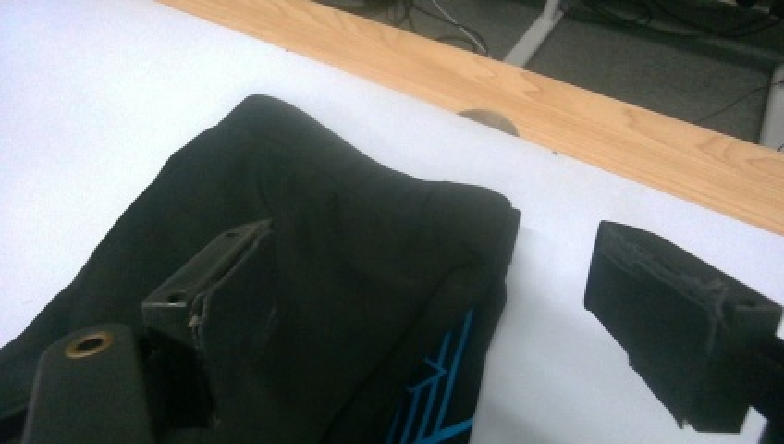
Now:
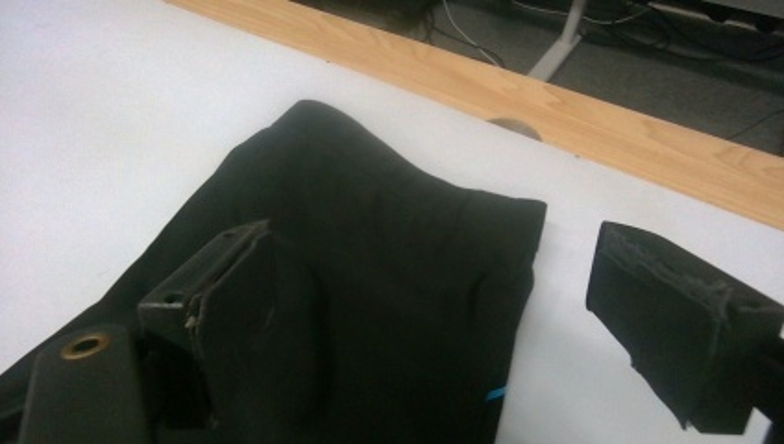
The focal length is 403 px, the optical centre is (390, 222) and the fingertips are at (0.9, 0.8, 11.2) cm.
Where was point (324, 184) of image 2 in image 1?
[275, 184]
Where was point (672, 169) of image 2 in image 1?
[654, 161]
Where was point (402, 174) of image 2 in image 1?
[360, 170]
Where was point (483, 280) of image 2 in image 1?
[451, 275]
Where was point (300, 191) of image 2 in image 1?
[250, 196]
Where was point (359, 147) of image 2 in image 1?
[313, 143]
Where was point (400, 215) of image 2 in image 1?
[360, 213]
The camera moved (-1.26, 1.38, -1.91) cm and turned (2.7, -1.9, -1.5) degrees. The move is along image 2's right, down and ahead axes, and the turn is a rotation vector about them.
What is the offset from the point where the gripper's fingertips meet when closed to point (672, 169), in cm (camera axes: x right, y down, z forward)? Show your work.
Same point in image 1: (654, 161)
Lens distortion: small
Without the rotation = (654, 161) rotated by (-2.7, 1.9, 1.5) degrees = (673, 186)
Disparity in y = 186 - 169 = 17 px
Pixels from centre = 186 - 222 = -36 px
Depth = (focal length * move down - pixels from centre * move ahead) / disparity = (403 * 1.38 - (-36) * (-1.91)) / 17 = (556.14 - 68.76) / 17 = 487.38 / 17 = 28.7 cm
Right of the camera ≈ 20.3 cm
Down from the camera ≈ -3.9 cm
Offset = (right, down, depth) - fingertips = (20.3, -3.9, 28.7) - (0.9, 0.8, 11.2) = (19.4, -4.7, 17.5) cm
Between the fingers? no
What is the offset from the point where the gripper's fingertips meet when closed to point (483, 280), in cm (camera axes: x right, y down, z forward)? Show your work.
Same point in image 1: (451, 275)
Lens distortion: small
Without the rotation = (451, 275) rotated by (-2.7, 1.9, 1.5) degrees = (464, 297)
Disparity in x = 464 - 483 = -19 px
Pixels from centre = 464 - 390 = 74 px
Depth = (focal length * move right - pixels from centre * move ahead) / disparity = (403 * (-1.26) - 74 * (-1.91)) / (-19) = (-507.78 - (-141.34)) / (-19) = -366.44 / (-19) = 19.3 cm
Right of the camera = (x - centre x) * depth / focal length = (483 - 390) * 19.3 / 403 = 4.5 cm
Down from the camera = (y - centre y) * depth / focal length = (280 - 222) * 19.3 / 403 = 2.8 cm
Offset = (right, down, depth) - fingertips = (4.5, 2.8, 19.3) - (0.9, 0.8, 11.2) = (3.6, 2.0, 8.1) cm
Between the fingers? no
